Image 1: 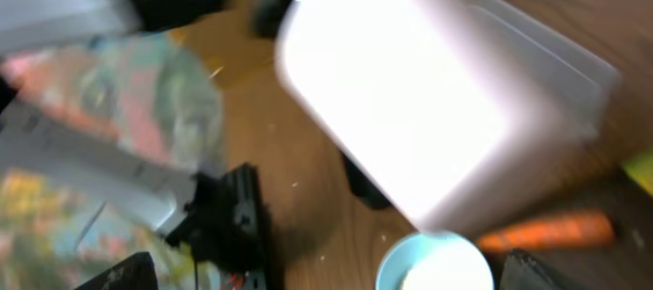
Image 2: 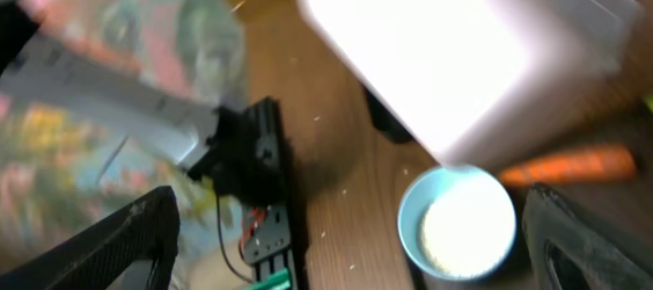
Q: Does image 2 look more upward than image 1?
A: no
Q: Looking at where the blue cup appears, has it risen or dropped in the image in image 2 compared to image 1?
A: risen
